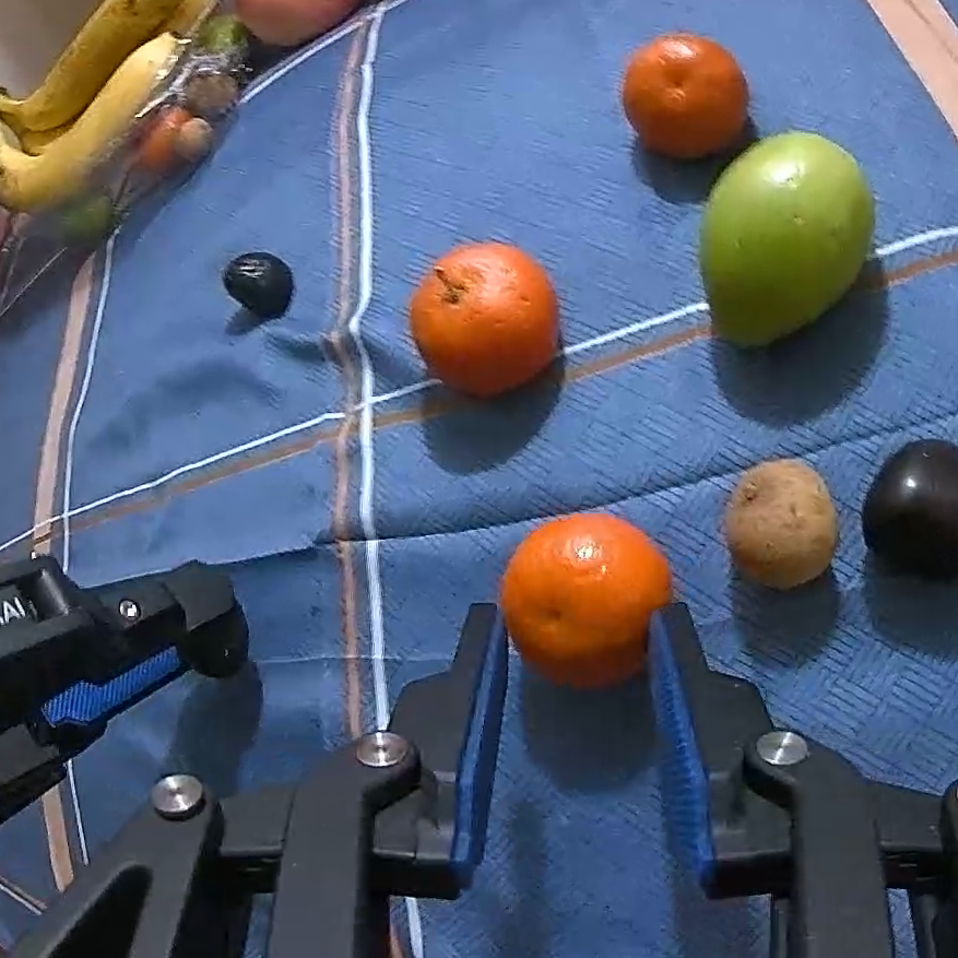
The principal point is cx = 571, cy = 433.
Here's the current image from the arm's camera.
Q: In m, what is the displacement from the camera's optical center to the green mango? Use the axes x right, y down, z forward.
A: (0.046, -0.046, 0.132)
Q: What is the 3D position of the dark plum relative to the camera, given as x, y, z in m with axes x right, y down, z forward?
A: (0.069, 0.011, 0.117)
